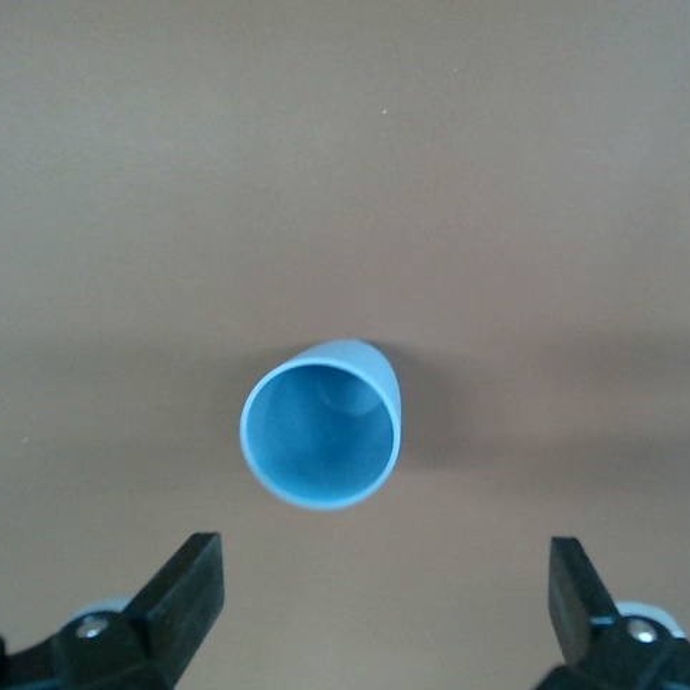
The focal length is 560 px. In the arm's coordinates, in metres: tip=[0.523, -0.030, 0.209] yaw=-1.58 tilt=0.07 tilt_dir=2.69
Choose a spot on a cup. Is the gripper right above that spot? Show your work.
Cup: at (319, 424)
Spot straight below the gripper: (418, 377)
Offset right in the image ≈ -0.063 m
Offset up in the image ≈ -0.026 m
Image right, in the arm's axes = (cos(yaw), sin(yaw)) = (cos(-1.58), sin(-1.58)) = (-0.009, -1.000)
Image up, in the arm's axes = (-sin(yaw), cos(yaw)) = (1.000, -0.009)
Move = offset right × image right + offset up × image up = -0.063 × (-0.009, -1.000) + (-0.026) × (1.000, -0.009) = (-0.025, 0.063) m
New position = tip + move = (0.523, -0.030) + (-0.025, 0.063) = (0.498, 0.033) m
Distance to move = √((-0.025)² + 0.063²) = 0.068 m
Lined up (within 0.02 m)? 0.068 ≥ 0.02, so no
